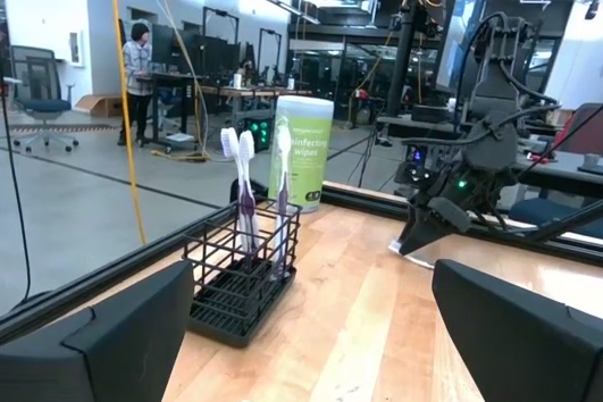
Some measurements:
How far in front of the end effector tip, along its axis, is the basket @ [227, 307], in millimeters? 228mm
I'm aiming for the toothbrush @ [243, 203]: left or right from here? left
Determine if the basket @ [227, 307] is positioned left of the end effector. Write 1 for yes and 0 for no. 1
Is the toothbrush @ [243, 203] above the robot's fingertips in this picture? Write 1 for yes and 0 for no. 1
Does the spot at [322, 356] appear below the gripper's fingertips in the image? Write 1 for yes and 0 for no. 1
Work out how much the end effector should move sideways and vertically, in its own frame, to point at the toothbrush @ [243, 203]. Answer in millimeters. left 48mm and down 77mm
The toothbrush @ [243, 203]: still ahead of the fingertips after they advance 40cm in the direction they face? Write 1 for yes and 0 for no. 0
